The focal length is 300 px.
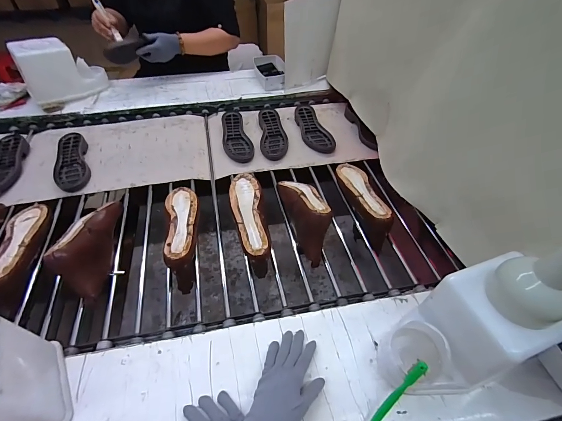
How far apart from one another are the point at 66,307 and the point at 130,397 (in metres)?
0.257

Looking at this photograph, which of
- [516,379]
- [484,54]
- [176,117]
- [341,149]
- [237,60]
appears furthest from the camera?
[237,60]

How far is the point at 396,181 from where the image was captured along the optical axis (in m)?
0.713

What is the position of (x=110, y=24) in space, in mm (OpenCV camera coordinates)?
(-601, -654, 1041)

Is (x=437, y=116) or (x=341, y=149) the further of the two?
(x=341, y=149)

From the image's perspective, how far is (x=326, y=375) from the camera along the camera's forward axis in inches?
19.50

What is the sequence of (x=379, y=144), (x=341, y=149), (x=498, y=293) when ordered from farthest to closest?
(x=341, y=149) → (x=379, y=144) → (x=498, y=293)

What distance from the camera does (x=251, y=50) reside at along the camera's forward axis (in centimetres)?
191.5

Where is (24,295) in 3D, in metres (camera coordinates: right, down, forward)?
(-0.534, 0.178, 0.617)

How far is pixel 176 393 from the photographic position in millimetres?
475

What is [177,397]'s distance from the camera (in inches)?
18.58

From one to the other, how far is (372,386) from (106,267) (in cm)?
57.9

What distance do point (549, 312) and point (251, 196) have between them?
0.557 meters

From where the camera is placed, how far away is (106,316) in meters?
0.596

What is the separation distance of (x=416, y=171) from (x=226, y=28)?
3.218 feet

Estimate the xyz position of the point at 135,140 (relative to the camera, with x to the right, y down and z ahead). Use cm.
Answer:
(-48.5, -23.1, 98.2)

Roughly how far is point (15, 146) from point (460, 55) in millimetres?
1209

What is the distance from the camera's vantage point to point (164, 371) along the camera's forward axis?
49.7 centimetres

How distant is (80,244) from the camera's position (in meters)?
0.609

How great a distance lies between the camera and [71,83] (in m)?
1.050

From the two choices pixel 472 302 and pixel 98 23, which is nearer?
pixel 472 302

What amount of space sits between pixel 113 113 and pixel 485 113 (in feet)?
3.643
